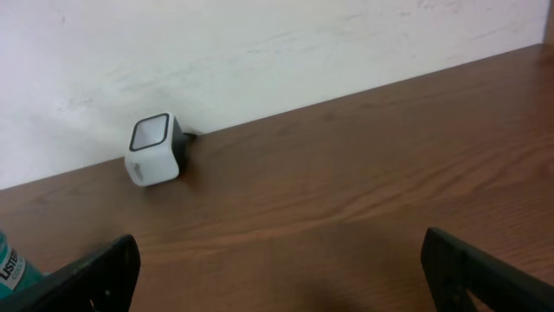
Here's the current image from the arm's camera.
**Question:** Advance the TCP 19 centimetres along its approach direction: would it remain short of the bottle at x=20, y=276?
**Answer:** No

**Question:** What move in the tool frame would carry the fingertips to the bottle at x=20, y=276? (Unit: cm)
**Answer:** 25.3 centimetres to the left, 15.3 centimetres down, 12.8 centimetres forward

